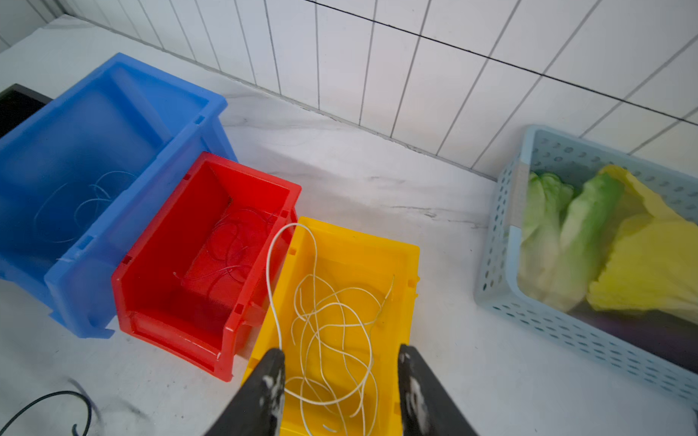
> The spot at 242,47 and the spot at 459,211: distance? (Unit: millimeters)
about 419 mm
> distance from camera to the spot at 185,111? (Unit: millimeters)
about 297 mm
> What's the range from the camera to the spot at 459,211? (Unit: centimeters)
about 35.2 cm
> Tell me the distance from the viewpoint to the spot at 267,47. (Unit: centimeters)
about 39.2 cm
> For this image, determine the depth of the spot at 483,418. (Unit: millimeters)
about 257 mm
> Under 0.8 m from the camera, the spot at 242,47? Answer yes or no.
yes
